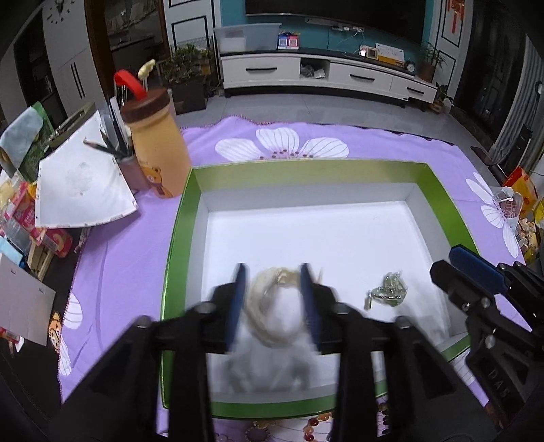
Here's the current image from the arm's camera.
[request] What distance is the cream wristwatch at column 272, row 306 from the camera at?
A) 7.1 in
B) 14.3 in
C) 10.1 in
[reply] A
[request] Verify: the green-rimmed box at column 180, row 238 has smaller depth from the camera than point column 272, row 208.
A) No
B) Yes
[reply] B
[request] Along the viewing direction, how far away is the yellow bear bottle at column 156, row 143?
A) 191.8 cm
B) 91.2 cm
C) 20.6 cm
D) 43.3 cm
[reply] C
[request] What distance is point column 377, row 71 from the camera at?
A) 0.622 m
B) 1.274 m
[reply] B
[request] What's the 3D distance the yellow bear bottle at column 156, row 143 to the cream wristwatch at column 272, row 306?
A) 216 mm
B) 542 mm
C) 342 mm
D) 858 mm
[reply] A
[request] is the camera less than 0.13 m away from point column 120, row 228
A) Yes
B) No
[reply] B
